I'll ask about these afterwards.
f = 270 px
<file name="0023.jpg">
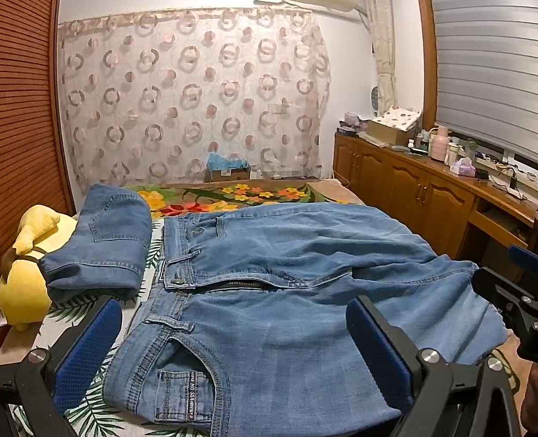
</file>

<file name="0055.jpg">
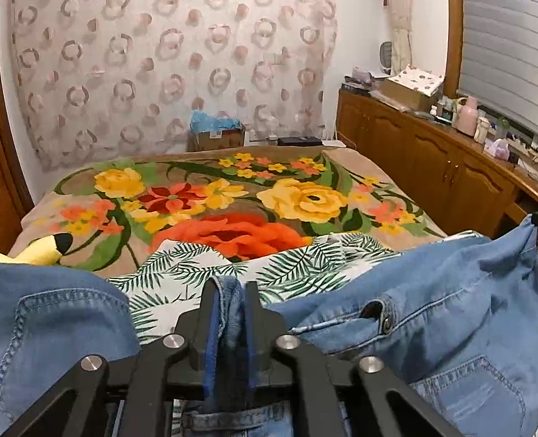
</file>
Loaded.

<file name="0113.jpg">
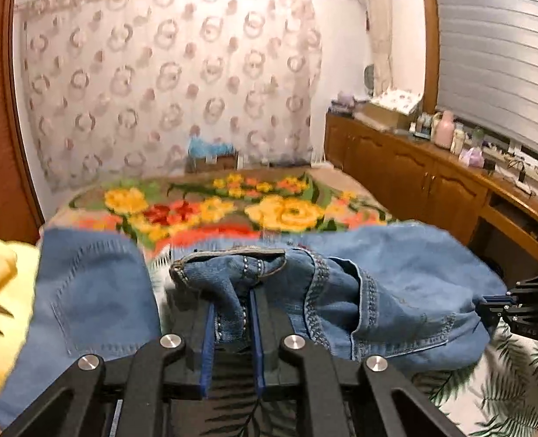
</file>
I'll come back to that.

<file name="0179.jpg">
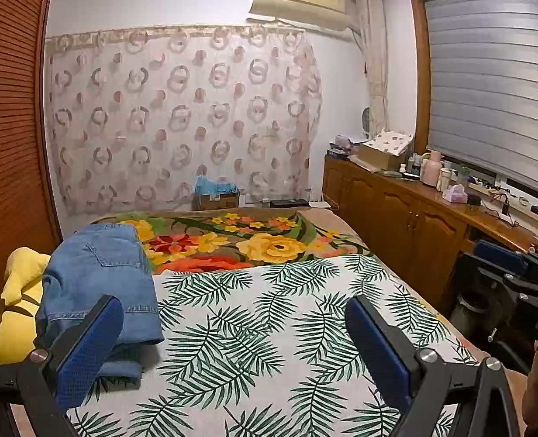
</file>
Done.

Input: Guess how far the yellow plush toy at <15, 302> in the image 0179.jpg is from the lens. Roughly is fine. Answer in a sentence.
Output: That's 0.4 meters.
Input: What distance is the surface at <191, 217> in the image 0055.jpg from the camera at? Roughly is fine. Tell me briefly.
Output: 0.7 meters from the camera.
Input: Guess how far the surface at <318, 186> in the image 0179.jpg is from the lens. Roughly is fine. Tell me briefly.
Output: 2.5 meters or so.
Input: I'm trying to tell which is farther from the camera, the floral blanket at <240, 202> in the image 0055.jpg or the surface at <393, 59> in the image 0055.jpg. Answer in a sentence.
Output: The surface at <393, 59> in the image 0055.jpg is further.
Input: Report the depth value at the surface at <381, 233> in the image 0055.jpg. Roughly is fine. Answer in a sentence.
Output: It's 0.7 meters away.
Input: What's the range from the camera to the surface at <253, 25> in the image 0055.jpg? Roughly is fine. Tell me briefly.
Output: Somewhere near 1.4 meters.
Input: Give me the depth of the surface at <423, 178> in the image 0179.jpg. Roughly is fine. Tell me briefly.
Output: Depth: 1.7 meters.
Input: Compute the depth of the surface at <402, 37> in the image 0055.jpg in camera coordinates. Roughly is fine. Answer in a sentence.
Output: It's 1.5 meters away.
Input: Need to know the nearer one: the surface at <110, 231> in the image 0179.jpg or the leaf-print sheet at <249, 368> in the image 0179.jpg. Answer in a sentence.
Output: The closer one is the leaf-print sheet at <249, 368> in the image 0179.jpg.
